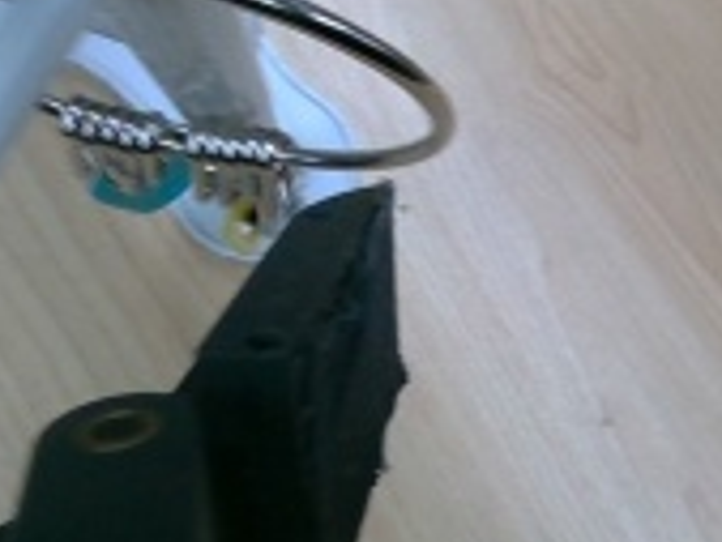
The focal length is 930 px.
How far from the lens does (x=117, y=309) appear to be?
305 mm

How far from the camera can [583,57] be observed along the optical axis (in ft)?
1.021

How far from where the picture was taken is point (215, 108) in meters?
0.190

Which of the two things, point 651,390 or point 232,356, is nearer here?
point 232,356

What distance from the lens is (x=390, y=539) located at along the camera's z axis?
0.974ft

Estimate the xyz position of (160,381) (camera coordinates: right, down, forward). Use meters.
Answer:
(-0.058, 0.033, 0.302)

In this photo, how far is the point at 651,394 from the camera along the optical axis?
300 millimetres

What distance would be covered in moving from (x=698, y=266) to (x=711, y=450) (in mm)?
61

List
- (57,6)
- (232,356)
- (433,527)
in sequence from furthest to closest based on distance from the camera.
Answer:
(433,527) > (57,6) > (232,356)

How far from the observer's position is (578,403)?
0.300m

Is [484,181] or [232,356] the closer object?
[232,356]

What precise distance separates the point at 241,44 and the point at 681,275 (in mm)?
191

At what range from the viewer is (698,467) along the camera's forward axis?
0.297 metres

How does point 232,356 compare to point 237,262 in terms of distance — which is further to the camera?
point 237,262

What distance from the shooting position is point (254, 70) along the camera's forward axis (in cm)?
18.5

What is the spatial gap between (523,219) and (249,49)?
153mm

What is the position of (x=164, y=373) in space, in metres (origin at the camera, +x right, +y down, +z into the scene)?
(-0.057, 0.030, 0.302)

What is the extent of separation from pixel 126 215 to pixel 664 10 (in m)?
0.193

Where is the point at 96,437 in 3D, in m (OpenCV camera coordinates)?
(-0.018, 0.012, 0.071)

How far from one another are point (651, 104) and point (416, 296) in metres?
0.105

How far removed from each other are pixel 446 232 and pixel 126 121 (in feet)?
0.464

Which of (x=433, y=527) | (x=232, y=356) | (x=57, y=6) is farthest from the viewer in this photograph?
(x=433, y=527)

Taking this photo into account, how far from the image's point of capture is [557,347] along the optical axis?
0.302 metres
